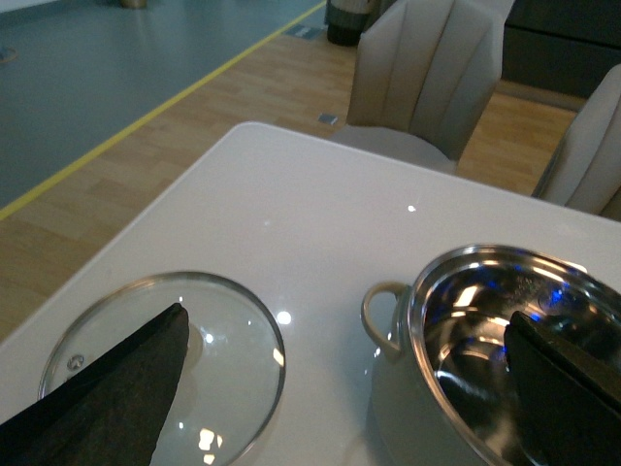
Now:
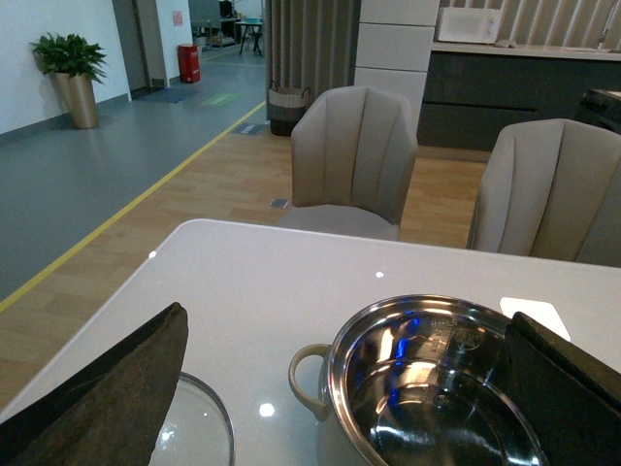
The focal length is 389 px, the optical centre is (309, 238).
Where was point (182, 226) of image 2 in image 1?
[239, 128]
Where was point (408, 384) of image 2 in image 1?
[479, 337]
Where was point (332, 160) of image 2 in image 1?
[399, 78]
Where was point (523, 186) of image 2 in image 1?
[618, 139]
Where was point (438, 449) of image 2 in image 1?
[499, 408]
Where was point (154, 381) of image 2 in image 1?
on the gripper
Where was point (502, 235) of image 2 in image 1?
[575, 190]
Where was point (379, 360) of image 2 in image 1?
[456, 305]
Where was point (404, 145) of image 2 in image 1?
[485, 71]
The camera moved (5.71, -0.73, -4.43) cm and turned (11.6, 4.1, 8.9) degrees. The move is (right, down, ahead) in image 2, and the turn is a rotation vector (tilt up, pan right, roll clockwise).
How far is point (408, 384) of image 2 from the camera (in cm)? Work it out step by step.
Match in image 1: (479, 337)
Lens distortion: small
With the camera's turn undone = (479, 337) rotated by (-11.6, -4.1, -8.9) degrees = (477, 394)
Disparity in x = 477 - 408 = 69 px
Pixels from centre = 477 - 309 = 168 px
Depth = (focal length × move right - pixels from centre × move ahead) / disparity = (389 × 5.71 - 168 × (-4.43)) / 69 = (2221.19 - (-744.24)) / 69 = 2965.43 / 69 = 43.0 cm
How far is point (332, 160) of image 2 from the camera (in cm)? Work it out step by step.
Match in image 1: (399, 78)
Lens distortion: small
With the camera's turn undone = (399, 78) rotated by (-11.6, -4.1, -8.9) degrees = (348, 156)
Disparity in x = 348 - 332 = 16 px
Pixels from centre = 348 - 309 = 39 px
Depth = (focal length × move right - pixels from centre × move ahead) / disparity = (389 × 5.71 - 39 × (-4.43)) / 16 = (2221.19 - (-172.77)) / 16 = 2393.96 / 16 = 149.6 cm
